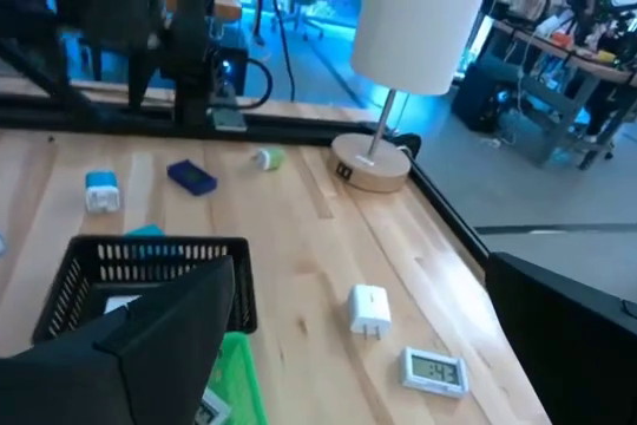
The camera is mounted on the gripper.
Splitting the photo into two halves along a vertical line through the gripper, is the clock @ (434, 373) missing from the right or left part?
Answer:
Left
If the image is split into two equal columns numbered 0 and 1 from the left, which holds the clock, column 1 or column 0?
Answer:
Column 1
